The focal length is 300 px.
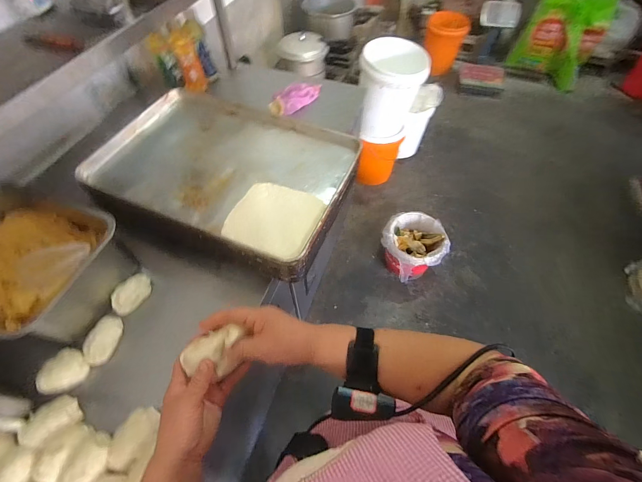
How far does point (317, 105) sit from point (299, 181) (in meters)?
0.586

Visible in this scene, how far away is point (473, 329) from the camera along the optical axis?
139.9 cm

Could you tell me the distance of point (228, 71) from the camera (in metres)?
1.196

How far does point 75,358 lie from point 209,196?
0.415 metres

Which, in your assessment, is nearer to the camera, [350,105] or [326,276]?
[350,105]

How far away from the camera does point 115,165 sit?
0.776m

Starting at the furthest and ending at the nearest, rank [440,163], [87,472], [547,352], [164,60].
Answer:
[440,163] > [547,352] > [164,60] > [87,472]

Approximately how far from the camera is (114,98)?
106.9cm

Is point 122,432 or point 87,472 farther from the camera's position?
point 122,432

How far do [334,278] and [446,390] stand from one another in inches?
49.37

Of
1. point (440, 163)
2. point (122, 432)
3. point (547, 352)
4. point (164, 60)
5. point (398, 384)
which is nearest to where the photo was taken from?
point (398, 384)

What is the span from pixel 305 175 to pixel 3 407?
69.7 centimetres

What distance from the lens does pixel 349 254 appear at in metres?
1.680

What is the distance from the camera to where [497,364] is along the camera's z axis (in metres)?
0.317

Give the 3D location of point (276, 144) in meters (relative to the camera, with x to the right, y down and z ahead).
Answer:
(-0.119, -0.256, 0.808)

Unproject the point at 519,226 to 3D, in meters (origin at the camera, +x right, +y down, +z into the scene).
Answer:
(1.121, -0.083, 1.718)

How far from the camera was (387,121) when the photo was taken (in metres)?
1.564

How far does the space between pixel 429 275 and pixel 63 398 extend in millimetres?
1471

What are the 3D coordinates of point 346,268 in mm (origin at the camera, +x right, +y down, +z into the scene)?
(132, 143, 1603)

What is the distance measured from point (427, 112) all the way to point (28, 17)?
177.4cm

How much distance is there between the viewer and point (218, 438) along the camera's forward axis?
0.844 meters

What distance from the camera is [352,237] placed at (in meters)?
1.697

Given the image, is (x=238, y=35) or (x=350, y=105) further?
(x=238, y=35)
